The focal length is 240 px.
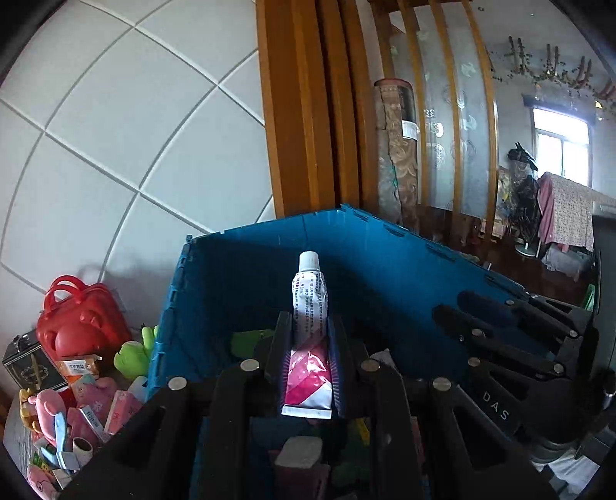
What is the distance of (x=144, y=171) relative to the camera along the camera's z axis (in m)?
0.518

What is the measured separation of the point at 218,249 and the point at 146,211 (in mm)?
290

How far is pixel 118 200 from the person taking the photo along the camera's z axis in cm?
49.0

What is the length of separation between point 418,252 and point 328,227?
10.91 inches

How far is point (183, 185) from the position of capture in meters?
0.611

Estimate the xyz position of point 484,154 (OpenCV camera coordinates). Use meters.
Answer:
(0.856, -0.516, 0.811)

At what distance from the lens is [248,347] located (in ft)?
1.507

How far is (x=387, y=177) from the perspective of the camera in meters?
0.985

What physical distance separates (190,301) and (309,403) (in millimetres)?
277

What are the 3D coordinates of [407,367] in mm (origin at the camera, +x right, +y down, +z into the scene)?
(196, 207, 398)

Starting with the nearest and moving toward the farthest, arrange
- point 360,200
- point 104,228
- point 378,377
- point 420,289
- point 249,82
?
point 378,377
point 420,289
point 104,228
point 249,82
point 360,200

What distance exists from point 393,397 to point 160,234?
72.7cm

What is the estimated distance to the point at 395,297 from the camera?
42.4 centimetres

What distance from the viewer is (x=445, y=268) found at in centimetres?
30.4

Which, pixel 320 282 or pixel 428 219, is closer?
pixel 320 282

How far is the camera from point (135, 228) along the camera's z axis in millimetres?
550

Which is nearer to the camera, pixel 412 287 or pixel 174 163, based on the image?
pixel 412 287
